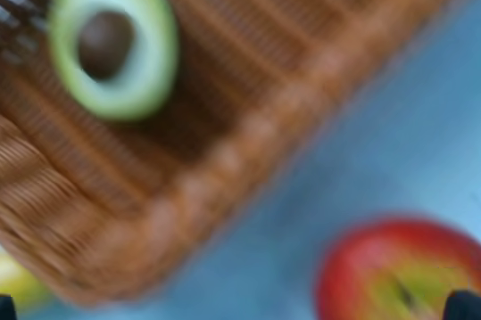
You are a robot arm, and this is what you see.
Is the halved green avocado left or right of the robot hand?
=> Left.
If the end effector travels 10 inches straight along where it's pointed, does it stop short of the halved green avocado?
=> No.
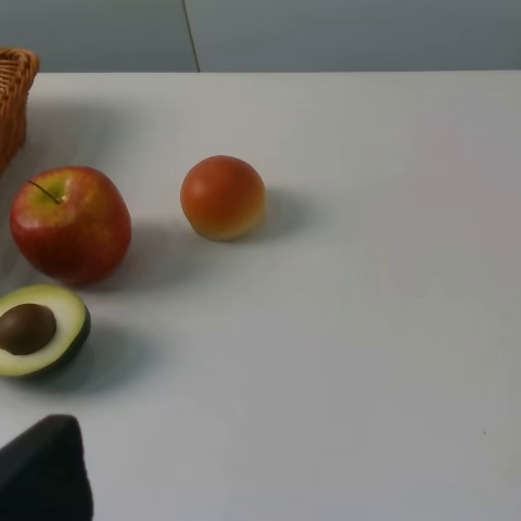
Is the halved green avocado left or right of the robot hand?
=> Left.
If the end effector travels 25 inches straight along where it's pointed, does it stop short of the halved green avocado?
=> No.
